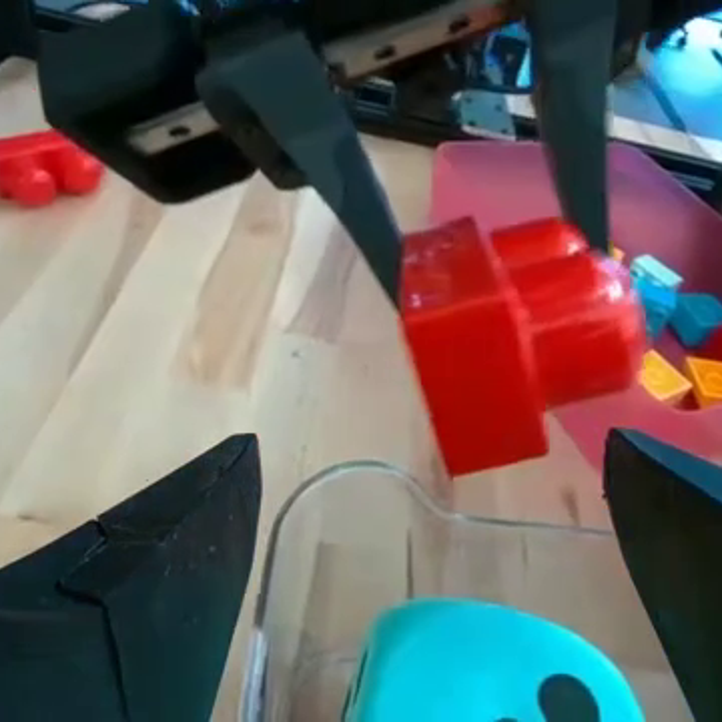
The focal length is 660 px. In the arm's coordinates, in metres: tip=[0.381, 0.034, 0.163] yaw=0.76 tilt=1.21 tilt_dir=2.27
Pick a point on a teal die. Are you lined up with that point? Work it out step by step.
Teal die: at (466, 660)
Spot straight below the gripper: (372, 693)
Gap right in the picture ≈ 0.026 m
Gap up in the picture ≈ 0.010 m
Picture right, in the arm's axes = (cos(yaw), sin(yaw)) = (cos(0.76), sin(0.76)) = (0.725, 0.689)
Picture up, in the arm's axes = (-sin(yaw), cos(yaw)) = (-0.689, 0.725)
Move = gap right × picture right + gap up × picture up = 0.026 × (0.725, 0.689) + 0.010 × (-0.689, 0.725) = (0.012, 0.025) m
Target = tip + move = (0.381, 0.034) + (0.012, 0.025) = (0.393, 0.059) m
Length of the move = √(0.012² + 0.025²) = 0.028 m
Lined up (within 0.02 m)? 0.028 ≥ 0.02, so no
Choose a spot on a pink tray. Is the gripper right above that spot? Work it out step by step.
Pink tray: at (494, 189)
Spot straight below the gripper: (372, 693)
Gap right in the picture ≈ 0.090 m
Gap up in the picture ≈ 0.379 m
Picture right, in the arm's axes = (cos(yaw), sin(yaw)) = (cos(0.76), sin(0.76)) = (0.725, 0.689)
Picture up, in the arm's axes = (-sin(yaw), cos(yaw)) = (-0.689, 0.725)
Move = gap right × picture right + gap up × picture up = 0.090 × (0.725, 0.689) + 0.379 × (-0.689, 0.725) = (-0.196, 0.337) m
Target = tip + move = (0.381, 0.034) + (-0.196, 0.337) = (0.185, 0.371) m
Length of the move = √((-0.196)² + 0.337²) = 0.390 m
Lined up (within 0.02 m)? 0.390 ≥ 0.02, so no
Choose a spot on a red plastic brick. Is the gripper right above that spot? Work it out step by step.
Red plastic brick: at (39, 167)
Spot straight below the gripper: (372, 693)
Gap right in the picture ≈ -0.212 m
Gap up in the picture ≈ 0.316 m
Picture right, in the arm's axes = (cos(yaw), sin(yaw)) = (cos(0.76), sin(0.76)) = (0.725, 0.689)
Picture up, in the arm's axes = (-sin(yaw), cos(yaw)) = (-0.689, 0.725)
Move = gap right × picture right + gap up × picture up = -0.212 × (0.725, 0.689) + 0.316 × (-0.689, 0.725) = (-0.371, 0.083) m
Target = tip + move = (0.381, 0.034) + (-0.371, 0.083) = (0.010, 0.117) m
Length of the move = √((-0.371)² + 0.083²) = 0.380 m
Lined up (within 0.02 m)? 0.380 ≥ 0.02, so no
